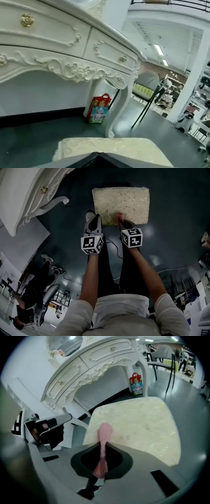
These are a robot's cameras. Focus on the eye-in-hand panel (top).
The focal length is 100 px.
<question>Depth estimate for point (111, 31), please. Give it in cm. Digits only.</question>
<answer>35.7</answer>
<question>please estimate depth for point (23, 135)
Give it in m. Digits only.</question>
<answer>0.491</answer>
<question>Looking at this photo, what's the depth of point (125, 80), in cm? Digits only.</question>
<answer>56.7</answer>
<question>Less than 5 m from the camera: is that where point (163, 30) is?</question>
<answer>Yes</answer>
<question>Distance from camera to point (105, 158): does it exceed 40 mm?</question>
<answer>Yes</answer>
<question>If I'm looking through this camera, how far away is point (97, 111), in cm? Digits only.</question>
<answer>91.1</answer>
